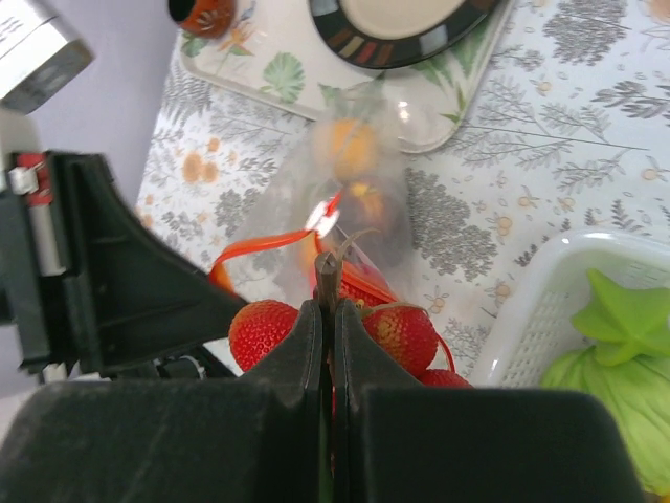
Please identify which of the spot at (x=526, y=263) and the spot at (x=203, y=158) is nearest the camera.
the spot at (x=526, y=263)
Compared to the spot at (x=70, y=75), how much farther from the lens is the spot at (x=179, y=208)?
0.44 m
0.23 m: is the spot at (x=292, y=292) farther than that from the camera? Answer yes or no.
yes
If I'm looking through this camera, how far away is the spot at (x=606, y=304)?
0.23 m
